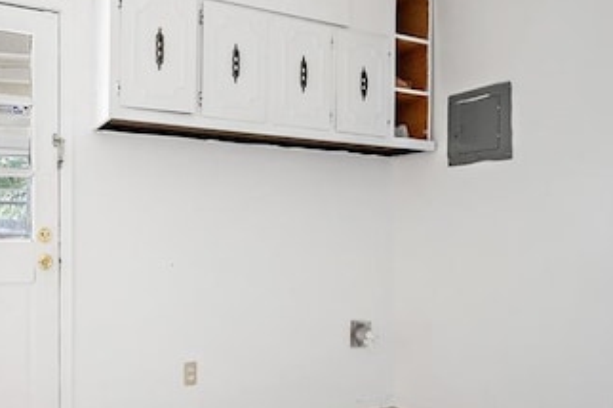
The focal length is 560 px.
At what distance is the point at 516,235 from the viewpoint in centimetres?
295

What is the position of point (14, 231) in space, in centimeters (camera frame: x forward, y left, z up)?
(230, 131, -12)

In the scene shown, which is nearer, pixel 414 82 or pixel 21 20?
pixel 21 20

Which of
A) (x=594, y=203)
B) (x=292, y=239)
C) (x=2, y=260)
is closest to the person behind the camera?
(x=2, y=260)

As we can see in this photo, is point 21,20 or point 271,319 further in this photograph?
point 271,319

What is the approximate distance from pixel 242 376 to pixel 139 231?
0.97m

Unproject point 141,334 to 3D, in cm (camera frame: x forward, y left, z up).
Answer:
(262, 82, -64)

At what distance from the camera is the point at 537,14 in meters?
2.96

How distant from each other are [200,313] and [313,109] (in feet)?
3.88

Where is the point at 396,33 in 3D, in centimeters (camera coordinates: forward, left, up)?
(347, -49, 98)

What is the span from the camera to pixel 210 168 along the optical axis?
2.88m

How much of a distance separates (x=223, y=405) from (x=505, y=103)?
2.09 m

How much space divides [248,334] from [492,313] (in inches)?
49.1

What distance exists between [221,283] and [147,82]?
1104 millimetres

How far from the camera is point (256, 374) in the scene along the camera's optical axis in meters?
2.99

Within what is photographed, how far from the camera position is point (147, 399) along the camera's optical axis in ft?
8.60

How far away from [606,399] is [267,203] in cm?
175

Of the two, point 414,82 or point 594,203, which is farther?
point 414,82

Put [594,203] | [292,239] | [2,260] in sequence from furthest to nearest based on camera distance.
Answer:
[292,239] → [594,203] → [2,260]

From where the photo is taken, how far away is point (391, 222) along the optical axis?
3.58 m

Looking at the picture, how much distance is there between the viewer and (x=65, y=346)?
2.39 metres

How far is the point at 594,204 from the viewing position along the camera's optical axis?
2.67 metres

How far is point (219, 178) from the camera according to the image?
2.92 m
